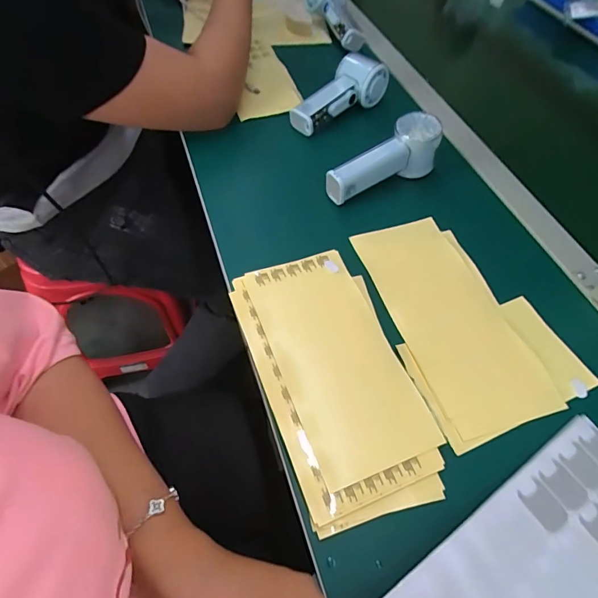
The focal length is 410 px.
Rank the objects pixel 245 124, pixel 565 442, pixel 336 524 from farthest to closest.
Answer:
pixel 245 124 > pixel 565 442 > pixel 336 524

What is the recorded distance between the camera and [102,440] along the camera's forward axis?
0.283 m

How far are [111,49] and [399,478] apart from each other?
0.631m

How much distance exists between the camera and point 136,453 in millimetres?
288

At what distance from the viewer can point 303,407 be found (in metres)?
0.347

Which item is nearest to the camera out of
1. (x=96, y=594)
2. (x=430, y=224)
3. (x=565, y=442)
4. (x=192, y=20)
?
(x=96, y=594)

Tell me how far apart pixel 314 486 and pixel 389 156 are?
1.194ft

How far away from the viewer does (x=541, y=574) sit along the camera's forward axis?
278 millimetres

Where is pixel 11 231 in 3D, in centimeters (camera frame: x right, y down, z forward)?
(-44.4, -10.5, 63.5)

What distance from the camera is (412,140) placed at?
18.78 inches

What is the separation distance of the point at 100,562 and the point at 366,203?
0.596 m

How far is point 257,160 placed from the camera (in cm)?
61.4

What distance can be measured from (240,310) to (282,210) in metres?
0.325

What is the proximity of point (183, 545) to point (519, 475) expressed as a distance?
253mm

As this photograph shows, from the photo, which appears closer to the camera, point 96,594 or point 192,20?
point 96,594

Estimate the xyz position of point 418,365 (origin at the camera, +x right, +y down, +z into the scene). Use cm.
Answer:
(11.0, 6.1, 38.0)

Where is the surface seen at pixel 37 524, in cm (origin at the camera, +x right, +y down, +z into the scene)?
(-12.1, 10.4, 19.0)

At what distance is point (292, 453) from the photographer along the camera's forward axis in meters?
0.323

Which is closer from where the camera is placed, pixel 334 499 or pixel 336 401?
pixel 334 499

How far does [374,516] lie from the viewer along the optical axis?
306 millimetres

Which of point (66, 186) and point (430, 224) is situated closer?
point (430, 224)

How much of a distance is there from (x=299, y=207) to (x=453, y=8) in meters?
0.861

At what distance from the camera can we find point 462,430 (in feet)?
1.131
